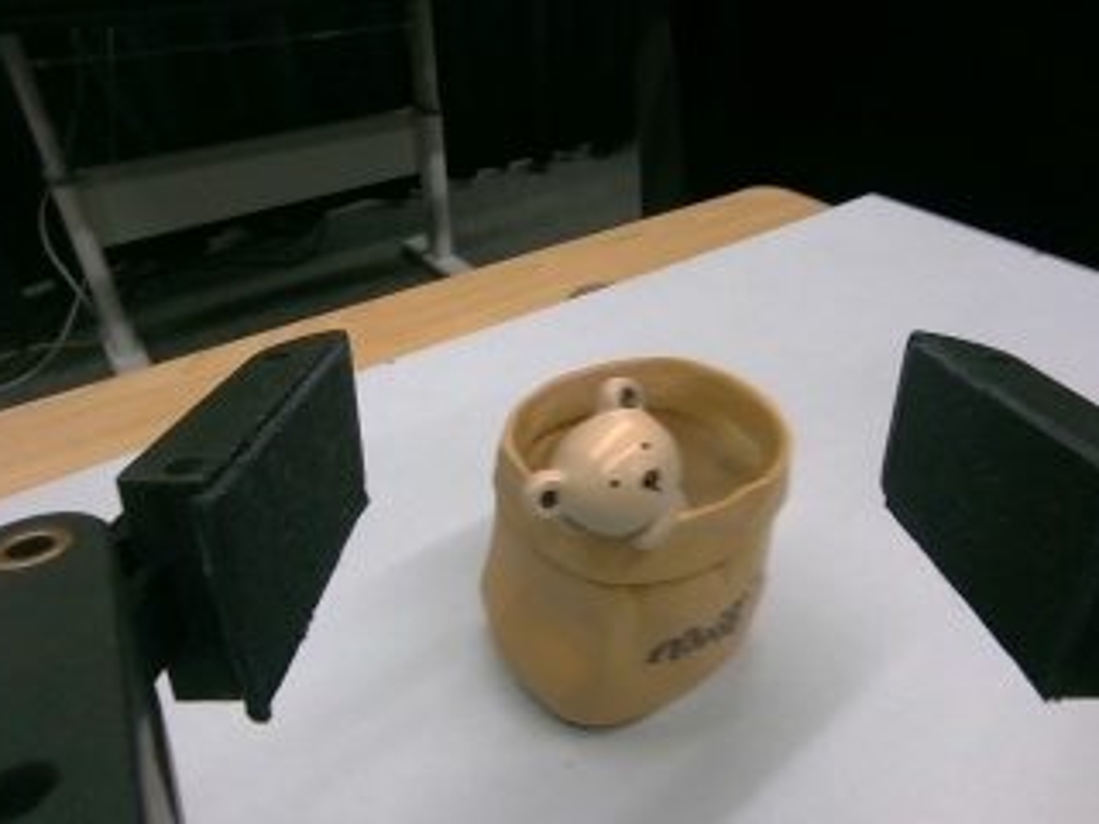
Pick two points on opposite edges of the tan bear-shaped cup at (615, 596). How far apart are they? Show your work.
Real size ≈ 10.8 cm
Endpoints: (590, 725), (664, 358)
Size in pixels = √((664 - 590)² + (725 - 358)²) = 374 px
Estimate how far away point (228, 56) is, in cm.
173.6
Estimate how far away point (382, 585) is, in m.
0.256
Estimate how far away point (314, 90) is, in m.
1.895
